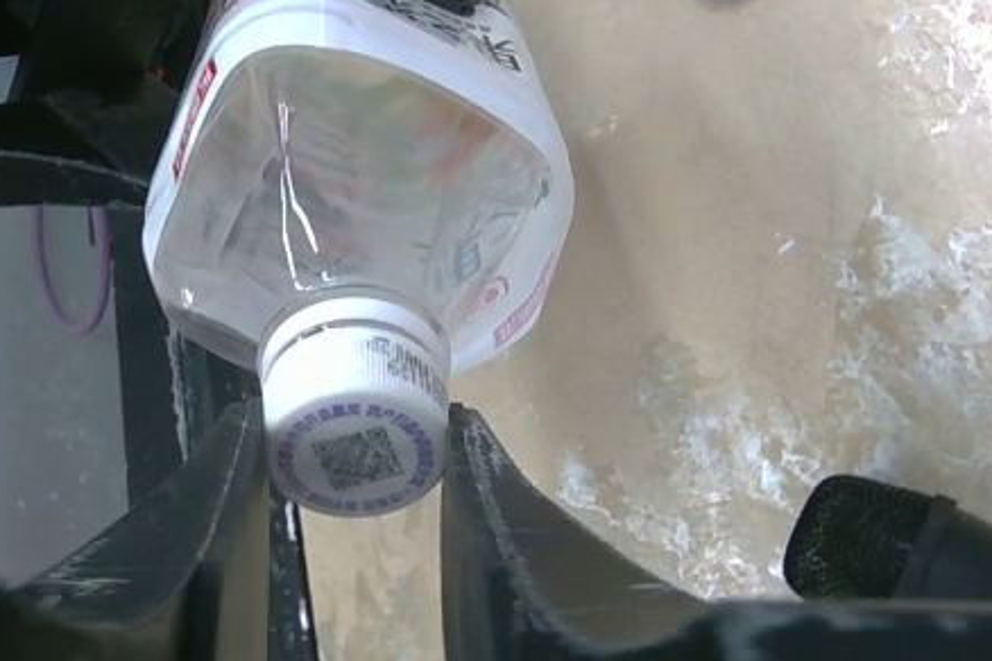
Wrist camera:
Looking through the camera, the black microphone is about 24 cm away.
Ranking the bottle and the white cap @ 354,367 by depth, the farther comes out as the bottle.
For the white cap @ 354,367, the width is 3 cm.
